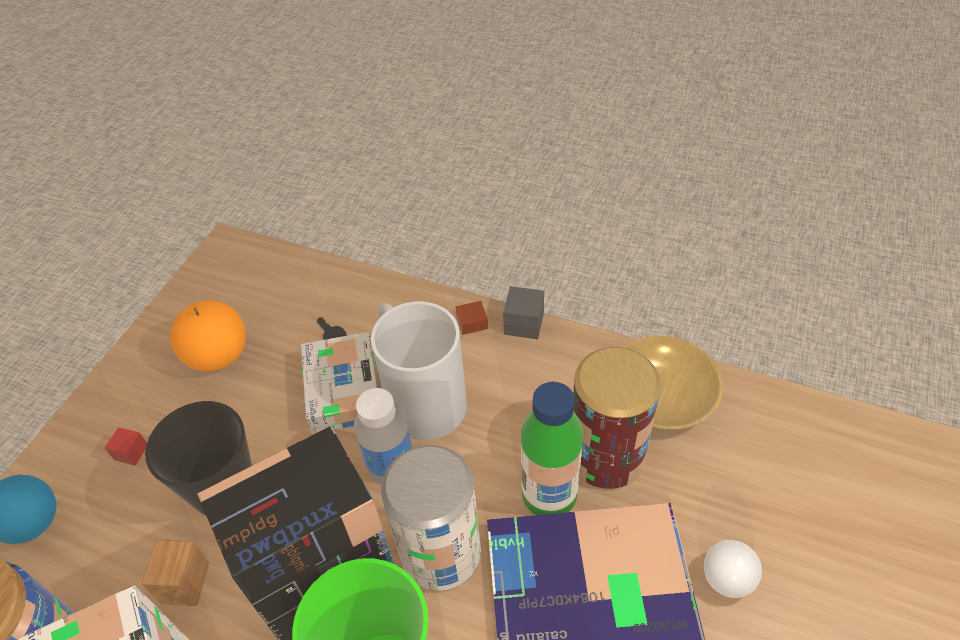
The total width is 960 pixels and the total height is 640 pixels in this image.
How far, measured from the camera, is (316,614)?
0.549 meters

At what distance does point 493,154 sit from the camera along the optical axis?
81.84 inches

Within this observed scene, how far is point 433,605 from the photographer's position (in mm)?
638

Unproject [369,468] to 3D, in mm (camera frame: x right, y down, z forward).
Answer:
(-95, 128, 695)

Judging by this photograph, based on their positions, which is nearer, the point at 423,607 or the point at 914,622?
the point at 423,607

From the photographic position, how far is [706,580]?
0.640m

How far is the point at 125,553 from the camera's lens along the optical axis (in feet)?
2.223

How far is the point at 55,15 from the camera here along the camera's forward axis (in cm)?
262.2

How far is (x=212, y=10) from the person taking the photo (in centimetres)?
259.7

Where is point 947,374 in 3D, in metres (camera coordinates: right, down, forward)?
(0.921, 0.107, 1.590)

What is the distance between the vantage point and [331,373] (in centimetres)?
75.2

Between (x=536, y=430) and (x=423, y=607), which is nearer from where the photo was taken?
(x=423, y=607)

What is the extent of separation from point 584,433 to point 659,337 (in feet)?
0.547

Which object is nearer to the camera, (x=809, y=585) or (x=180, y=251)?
(x=809, y=585)

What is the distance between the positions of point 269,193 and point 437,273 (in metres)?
0.520

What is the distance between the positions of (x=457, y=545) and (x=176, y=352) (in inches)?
13.65

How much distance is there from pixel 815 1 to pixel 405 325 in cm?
228.4
